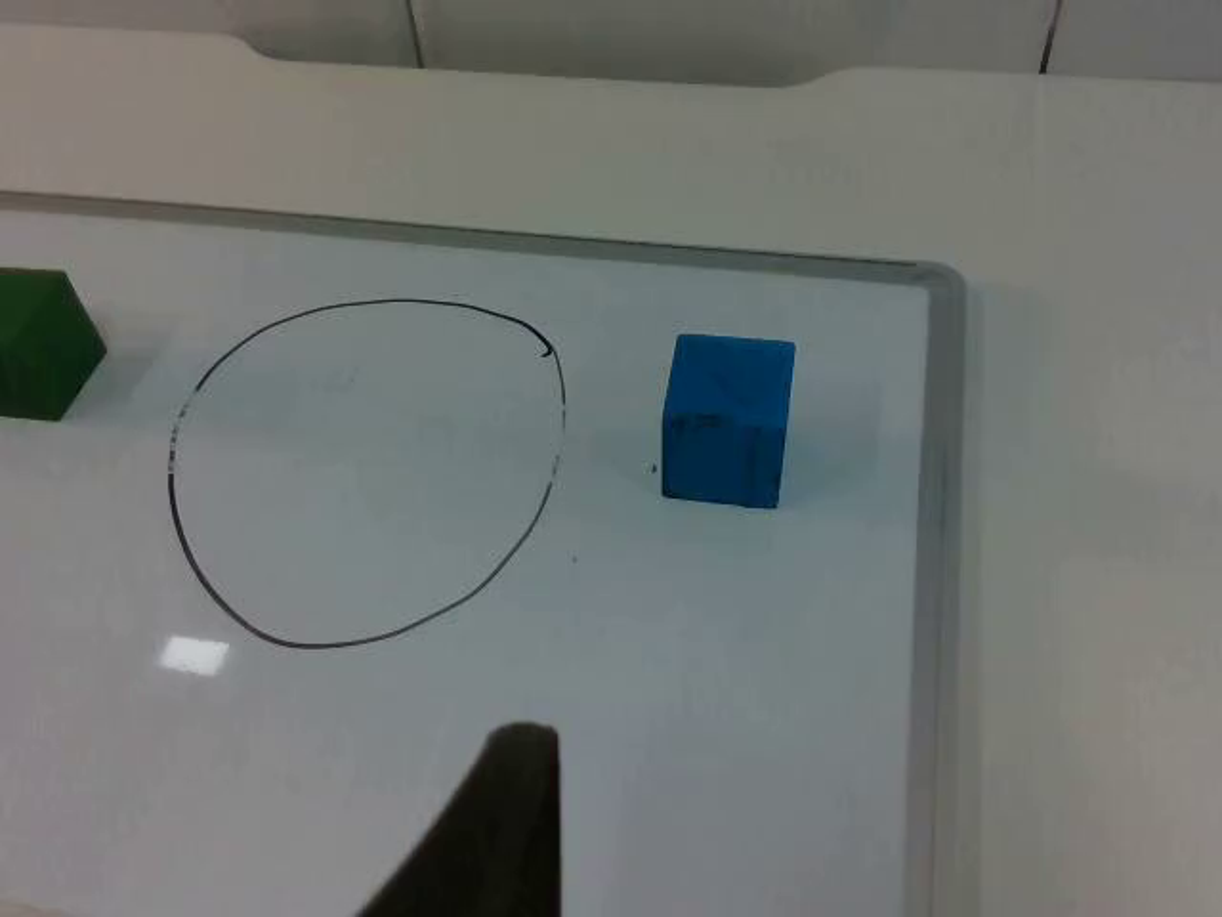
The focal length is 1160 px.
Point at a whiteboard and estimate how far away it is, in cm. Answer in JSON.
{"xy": [728, 663], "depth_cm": 43.0}
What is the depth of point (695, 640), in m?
0.438
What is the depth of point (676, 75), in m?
0.752
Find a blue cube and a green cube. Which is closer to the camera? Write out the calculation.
Blue cube: at (728, 392), depth ≈ 45.0 cm
Green cube: at (52, 348), depth ≈ 53.0 cm
Depths: 45.0 < 53.0
Closer to the camera: blue cube
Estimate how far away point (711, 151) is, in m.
0.659
